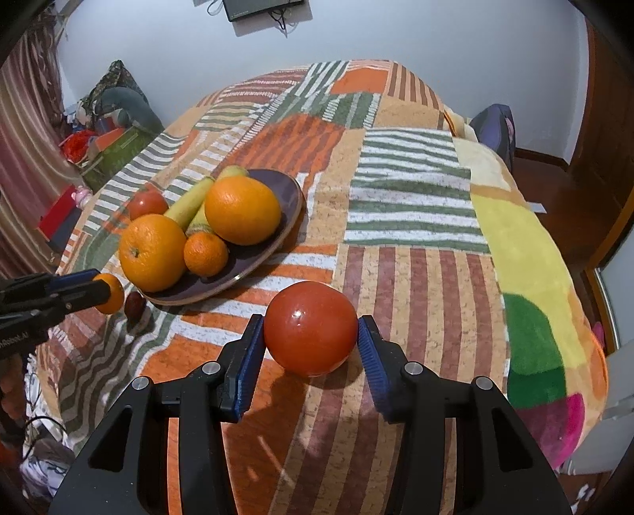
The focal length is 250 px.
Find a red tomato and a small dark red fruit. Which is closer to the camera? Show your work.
Red tomato: at (310, 333), depth ≈ 10.1 cm
Small dark red fruit: at (134, 305), depth ≈ 18.3 cm
Comparison: 10.1 < 18.3
Closer: red tomato
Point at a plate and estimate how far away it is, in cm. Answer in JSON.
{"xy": [287, 188], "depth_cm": 23.3}
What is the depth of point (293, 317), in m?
0.10
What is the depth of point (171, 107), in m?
1.17
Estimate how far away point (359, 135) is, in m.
0.30
